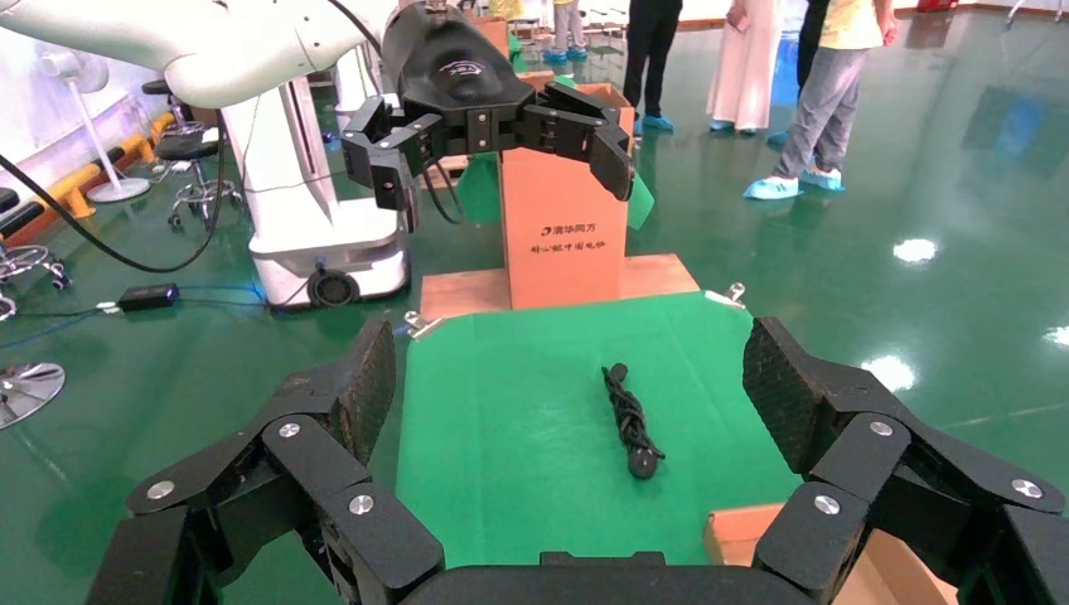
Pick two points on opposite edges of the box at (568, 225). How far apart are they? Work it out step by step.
Physical size ≈ 39.3 cm
Edge pixels: (505, 230), (625, 221)
Size in the image = √((625 − 505)² + (230 − 221)²) = 120 px
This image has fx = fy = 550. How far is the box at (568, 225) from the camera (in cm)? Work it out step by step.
Depth = focal length × physical size / size in the image = 550 × 39.3 / 120 = 180.1 cm
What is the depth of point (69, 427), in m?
1.618
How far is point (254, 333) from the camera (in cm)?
198.1
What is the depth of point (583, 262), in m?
1.863
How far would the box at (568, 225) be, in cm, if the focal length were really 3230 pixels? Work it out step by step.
Depth = focal length × physical size / size in the image = 3230 × 39.3 / 120 = 1057.8 cm
